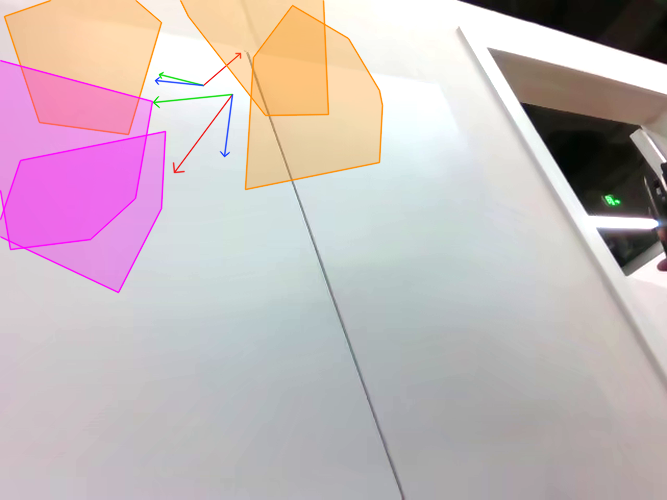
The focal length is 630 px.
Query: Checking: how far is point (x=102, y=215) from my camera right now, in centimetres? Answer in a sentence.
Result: From the look of it, point (x=102, y=215) is 69.8 cm from the camera.
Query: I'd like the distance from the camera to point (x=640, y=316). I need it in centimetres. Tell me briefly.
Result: The distance between the lens and point (x=640, y=316) is 114.5 cm.
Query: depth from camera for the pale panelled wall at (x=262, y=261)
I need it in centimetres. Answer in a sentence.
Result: From the viewpoint of this photo, the pale panelled wall at (x=262, y=261) is 77.3 cm away.
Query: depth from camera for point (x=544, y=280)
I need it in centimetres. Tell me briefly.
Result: Looking through the camera, point (x=544, y=280) is about 106.7 cm away.
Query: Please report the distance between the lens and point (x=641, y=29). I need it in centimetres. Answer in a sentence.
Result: In this image, the depth of point (x=641, y=29) is roughly 475.6 cm.
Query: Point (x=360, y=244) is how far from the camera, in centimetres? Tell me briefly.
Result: The distance between the lens and point (x=360, y=244) is 88.4 cm.
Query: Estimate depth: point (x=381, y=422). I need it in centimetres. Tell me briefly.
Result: The distance between the lens and point (x=381, y=422) is 72.9 cm.
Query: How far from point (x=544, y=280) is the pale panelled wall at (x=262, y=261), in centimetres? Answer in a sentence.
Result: distance from the pale panelled wall at (x=262, y=261) to point (x=544, y=280) is roughly 53.0 cm
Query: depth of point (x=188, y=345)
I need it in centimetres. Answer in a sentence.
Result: The estimated depth of point (x=188, y=345) from the camera is 65.9 cm.
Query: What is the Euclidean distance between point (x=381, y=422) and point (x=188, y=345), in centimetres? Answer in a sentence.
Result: The direct distance between point (x=381, y=422) and point (x=188, y=345) works out to 23.9 cm.
